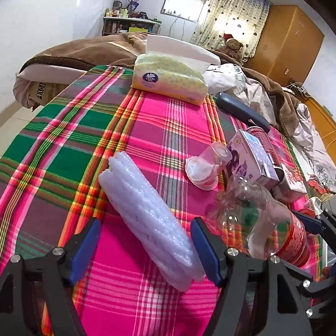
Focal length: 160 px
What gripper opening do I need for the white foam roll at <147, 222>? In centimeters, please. 3.1
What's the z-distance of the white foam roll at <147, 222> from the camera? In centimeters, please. 10.3
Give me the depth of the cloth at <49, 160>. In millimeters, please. 139
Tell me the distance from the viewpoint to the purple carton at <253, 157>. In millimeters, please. 134
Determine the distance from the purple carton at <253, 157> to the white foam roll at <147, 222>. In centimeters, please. 12.4
